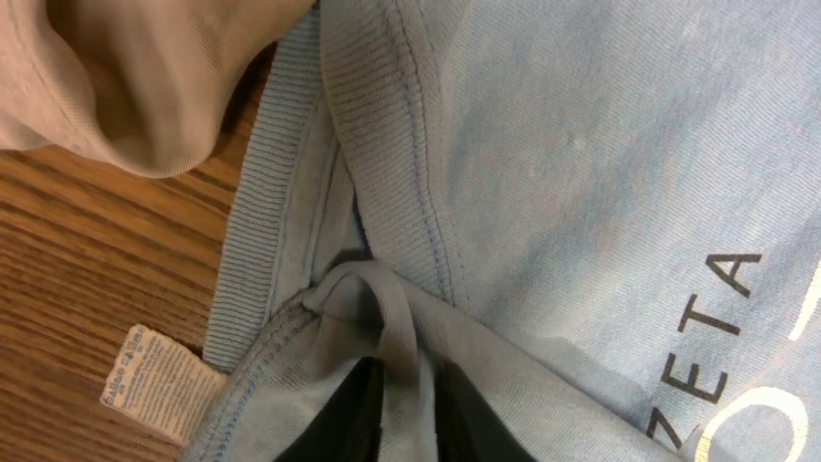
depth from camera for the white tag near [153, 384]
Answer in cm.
roughly 11.2cm
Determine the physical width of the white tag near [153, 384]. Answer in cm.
roughly 2.7cm
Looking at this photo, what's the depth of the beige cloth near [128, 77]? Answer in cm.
roughly 8.3cm
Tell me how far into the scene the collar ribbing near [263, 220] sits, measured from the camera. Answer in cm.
roughly 10.2cm
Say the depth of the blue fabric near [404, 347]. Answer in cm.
roughly 9.5cm
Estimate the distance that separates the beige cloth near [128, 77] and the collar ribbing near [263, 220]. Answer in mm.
roughly 40mm
